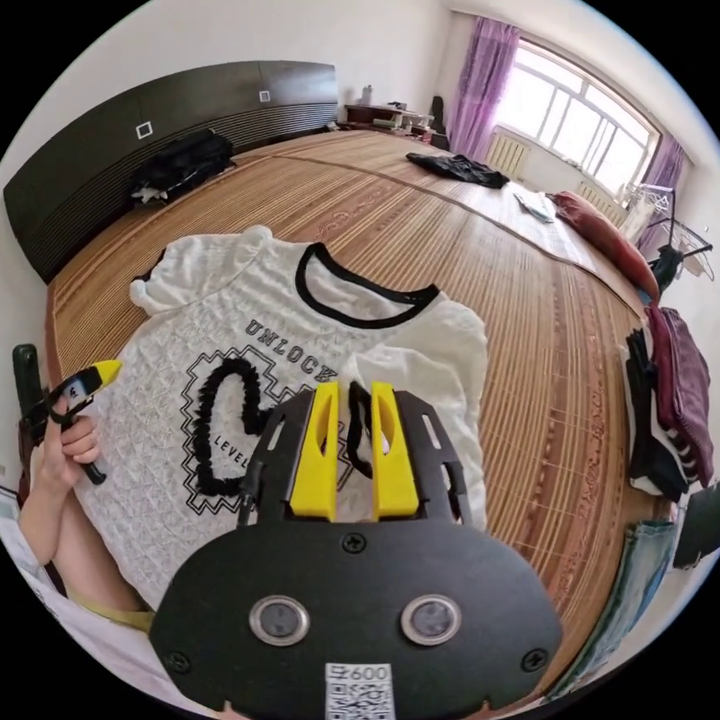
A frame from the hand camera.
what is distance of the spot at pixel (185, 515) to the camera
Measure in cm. About 21.1 cm.
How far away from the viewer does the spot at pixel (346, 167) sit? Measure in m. About 0.752 m.
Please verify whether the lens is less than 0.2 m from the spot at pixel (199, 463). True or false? False.
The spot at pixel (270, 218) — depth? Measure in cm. About 52.2 cm.
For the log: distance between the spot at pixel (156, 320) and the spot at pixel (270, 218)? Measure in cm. About 38.8 cm.
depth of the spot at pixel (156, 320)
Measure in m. About 0.331 m.
